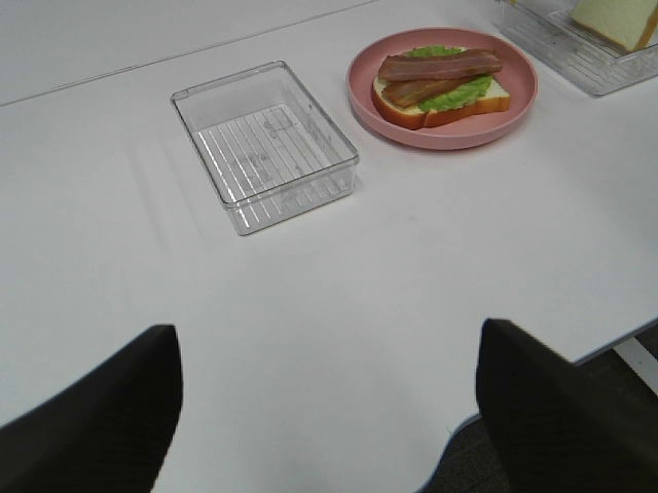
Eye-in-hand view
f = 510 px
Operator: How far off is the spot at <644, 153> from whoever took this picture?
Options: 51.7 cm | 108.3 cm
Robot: 51.7 cm
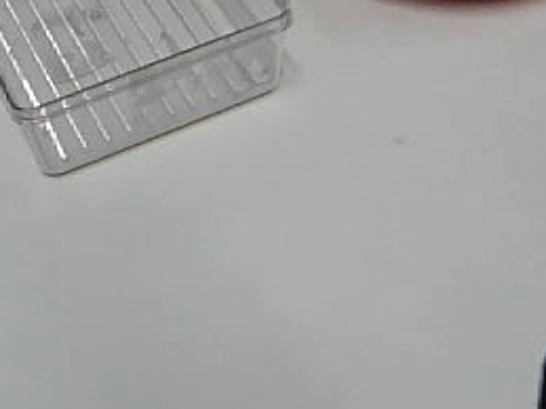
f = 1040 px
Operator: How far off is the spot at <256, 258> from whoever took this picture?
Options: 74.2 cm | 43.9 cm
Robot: 43.9 cm
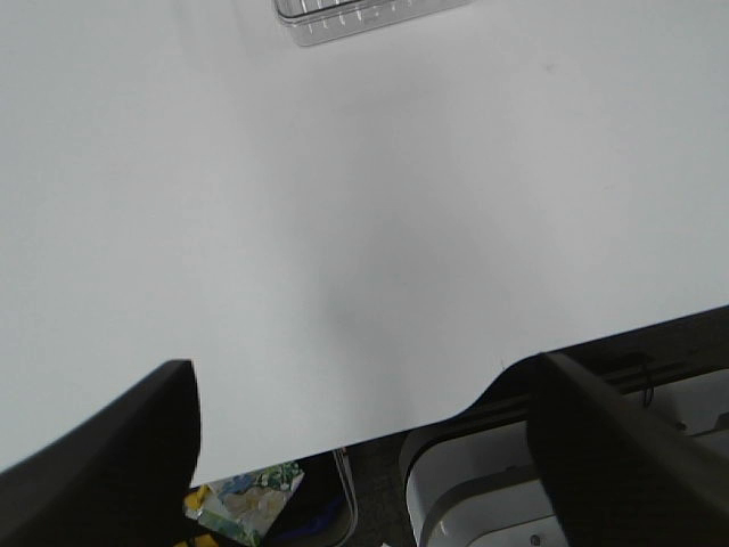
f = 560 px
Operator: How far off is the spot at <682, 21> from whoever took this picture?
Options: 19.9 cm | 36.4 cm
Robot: 36.4 cm
